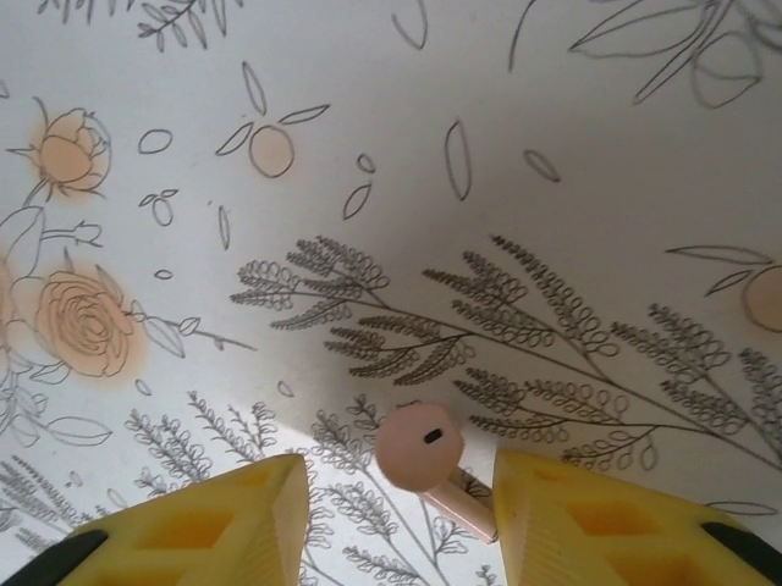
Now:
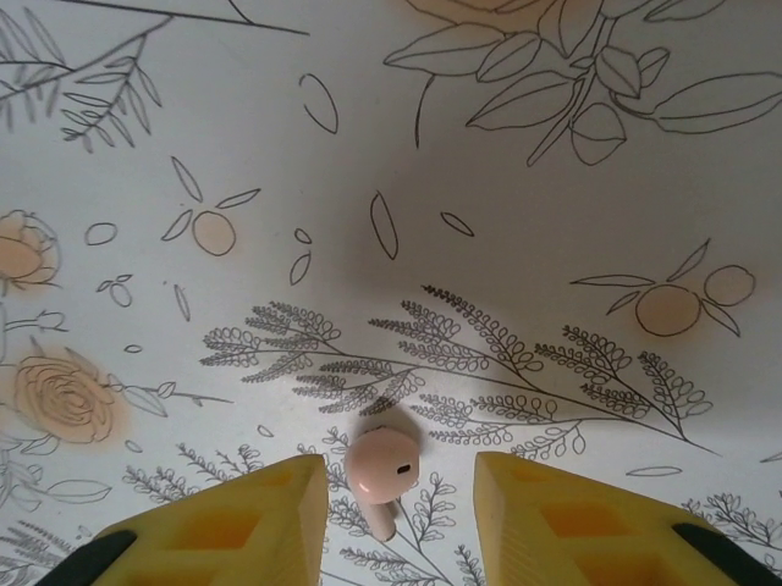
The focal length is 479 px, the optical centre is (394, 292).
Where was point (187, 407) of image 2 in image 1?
[207, 349]
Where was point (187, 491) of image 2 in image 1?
[188, 451]
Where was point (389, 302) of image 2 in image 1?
[449, 251]
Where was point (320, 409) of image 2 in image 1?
[351, 371]
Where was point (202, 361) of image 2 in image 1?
[232, 298]
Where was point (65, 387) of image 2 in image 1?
[87, 310]
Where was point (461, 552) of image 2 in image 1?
[484, 574]
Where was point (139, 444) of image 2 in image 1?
[150, 386]
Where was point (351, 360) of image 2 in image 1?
[395, 316]
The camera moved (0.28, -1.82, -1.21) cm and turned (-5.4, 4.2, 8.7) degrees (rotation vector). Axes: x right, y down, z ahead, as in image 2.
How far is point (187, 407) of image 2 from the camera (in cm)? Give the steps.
Match in image 1: (207, 349)
Lens distortion: small
Corrected for the turn = (207, 349) rotated by (5.4, -4.2, -8.7) degrees = (175, 336)
Shift in y = 336 − 407 = -71 px
Pixels from centre = 336 − 292 = 44 px
Depth = (focal length × move down − pixels from centre × move ahead) / shift = (479 × (-1.82) − 44 × (-1.21)) / (-71) = (-871.78 − (-53.24)) / (-71) = -818.54 / (-71) = 11.5 cm
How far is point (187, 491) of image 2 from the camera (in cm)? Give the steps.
Match in image 1: (188, 451)
Lens distortion: small
Corrected for the turn = (188, 451) rotated by (5.4, -4.2, -8.7) degrees = (176, 438)
Shift in y = 438 − 491 = -53 px
Pixels from centre = 438 − 292 = 146 px
Depth = (focal length × move down − pixels from centre × move ahead) / shift = (479 × (-1.82) − 146 × (-1.21)) / (-53) = (-871.78 − (-176.66)) / (-53) = -695.12 / (-53) = 13.1 cm
